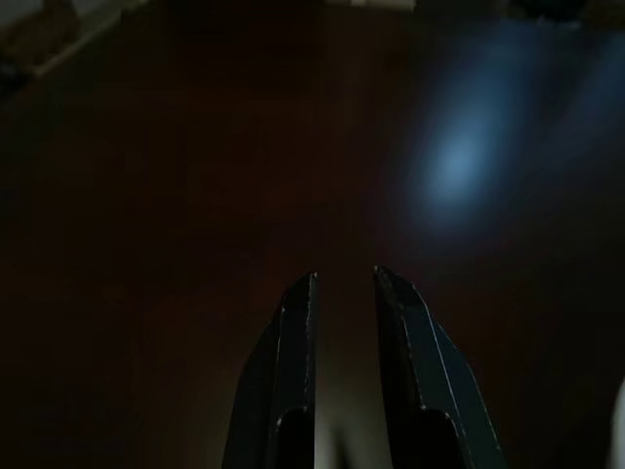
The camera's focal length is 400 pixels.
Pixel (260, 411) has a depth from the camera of 6.5 cm.
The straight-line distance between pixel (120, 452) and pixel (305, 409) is 12.8 cm.
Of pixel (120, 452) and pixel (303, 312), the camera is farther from pixel (120, 452).
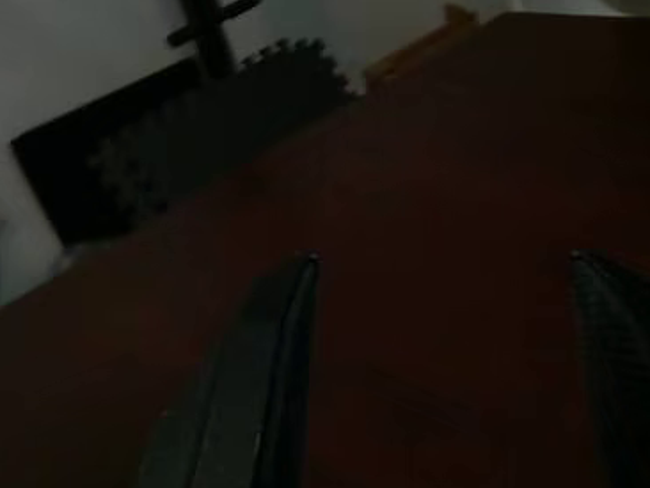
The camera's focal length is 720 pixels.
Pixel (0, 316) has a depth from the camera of 44.2 cm.
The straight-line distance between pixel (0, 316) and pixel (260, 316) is 39.9 cm.
